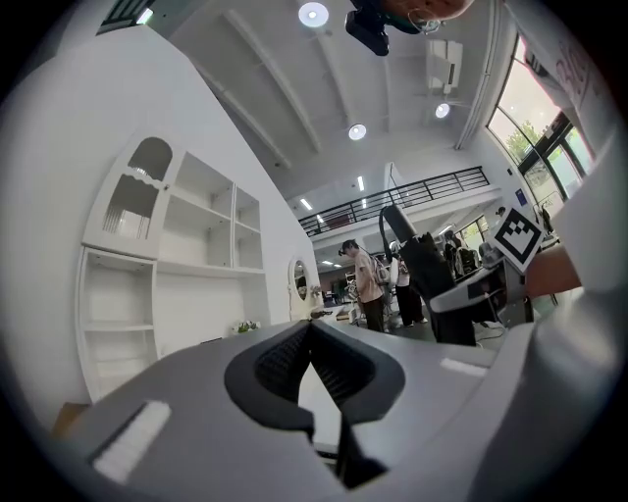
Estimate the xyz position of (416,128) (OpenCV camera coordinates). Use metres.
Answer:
(4.184, -4.873, 4.243)

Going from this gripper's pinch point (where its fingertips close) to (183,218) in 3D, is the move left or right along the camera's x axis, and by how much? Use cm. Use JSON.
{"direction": "left", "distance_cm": 75.1}

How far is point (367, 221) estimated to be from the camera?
4527mm

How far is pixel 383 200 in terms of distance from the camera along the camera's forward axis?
4.742m

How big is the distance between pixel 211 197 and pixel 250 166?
889mm

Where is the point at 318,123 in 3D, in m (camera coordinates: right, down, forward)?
(0.196, -4.439, 4.263)

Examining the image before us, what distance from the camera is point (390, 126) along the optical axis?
427.3 cm

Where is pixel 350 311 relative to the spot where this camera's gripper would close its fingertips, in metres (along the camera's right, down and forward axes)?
(0.474, 0.738, 1.659)

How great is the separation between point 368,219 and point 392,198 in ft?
3.765

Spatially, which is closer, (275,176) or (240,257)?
(240,257)

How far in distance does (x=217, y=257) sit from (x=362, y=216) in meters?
4.814

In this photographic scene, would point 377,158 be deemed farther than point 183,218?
Yes

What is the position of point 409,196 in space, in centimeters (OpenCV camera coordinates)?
(333.3, -181.9, 441.3)

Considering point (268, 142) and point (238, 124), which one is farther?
point (268, 142)

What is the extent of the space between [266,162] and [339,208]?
3.131 meters

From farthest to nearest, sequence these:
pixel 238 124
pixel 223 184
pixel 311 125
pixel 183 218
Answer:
pixel 311 125, pixel 238 124, pixel 223 184, pixel 183 218

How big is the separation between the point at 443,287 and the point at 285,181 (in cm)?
649.4

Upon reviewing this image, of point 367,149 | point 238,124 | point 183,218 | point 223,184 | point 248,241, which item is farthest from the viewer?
point 367,149

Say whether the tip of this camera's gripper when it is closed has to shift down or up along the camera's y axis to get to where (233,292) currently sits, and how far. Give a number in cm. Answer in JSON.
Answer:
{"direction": "down", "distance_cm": 26.3}

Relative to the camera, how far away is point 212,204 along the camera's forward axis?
96.1 centimetres

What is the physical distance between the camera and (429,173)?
442.0 cm

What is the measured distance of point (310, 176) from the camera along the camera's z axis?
5585 millimetres

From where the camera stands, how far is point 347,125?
4.365m

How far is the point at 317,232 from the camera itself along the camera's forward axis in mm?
5290

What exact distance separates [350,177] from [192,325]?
608.3 centimetres

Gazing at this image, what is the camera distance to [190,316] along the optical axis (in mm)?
641

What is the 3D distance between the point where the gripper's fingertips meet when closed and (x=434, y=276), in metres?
0.193
